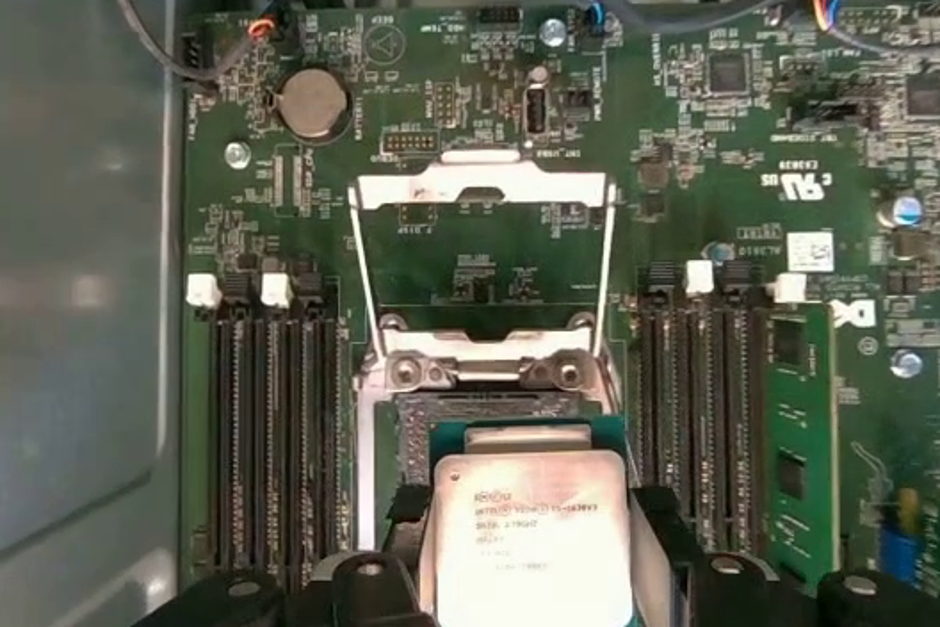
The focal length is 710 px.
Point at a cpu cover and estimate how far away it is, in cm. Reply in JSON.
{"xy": [483, 186], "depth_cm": 20.6}
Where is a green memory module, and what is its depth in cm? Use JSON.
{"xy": [793, 444], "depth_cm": 18.4}
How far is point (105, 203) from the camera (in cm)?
17.5
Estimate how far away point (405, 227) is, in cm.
20.8
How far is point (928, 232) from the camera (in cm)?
20.4
